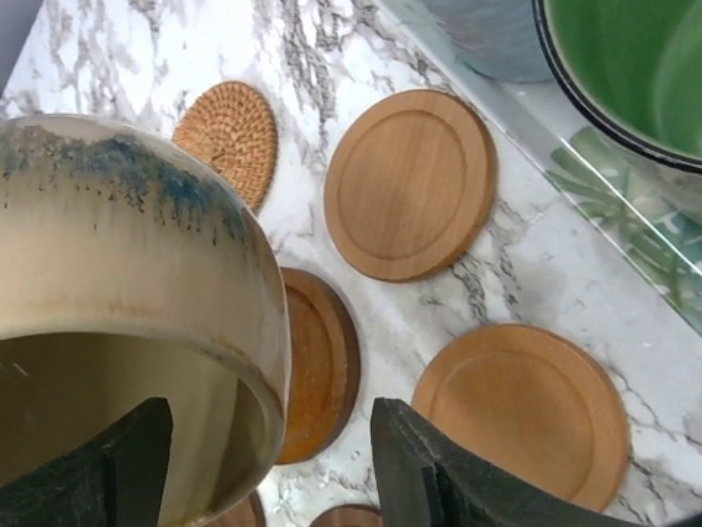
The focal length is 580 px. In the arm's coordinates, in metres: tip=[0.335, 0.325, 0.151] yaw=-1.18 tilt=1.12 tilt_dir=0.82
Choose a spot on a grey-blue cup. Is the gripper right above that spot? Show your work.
Grey-blue cup: pixel (477, 21)
Going straight down, the gripper lands at: (271, 407)
Gap right in the image ≈ 0.032 m
Gap up in the image ≈ 0.125 m
Image right, in the arm's axes = (cos(yaw), sin(yaw)) = (cos(-1.18), sin(-1.18)) = (0.381, -0.925)
Image up, in the arm's axes = (-sin(yaw), cos(yaw)) = (0.925, 0.381)
Move = gap right · image right + gap up · image up = 0.032 · (0.381, -0.925) + 0.125 · (0.925, 0.381) = (0.128, 0.018) m
Goal = tip + move = (0.335, 0.325) + (0.128, 0.018) = (0.463, 0.343) m
Length of the move = √(0.128² + 0.018²) = 0.129 m
Lined up (within 0.02 m)? 0.129 ≥ 0.02, so no
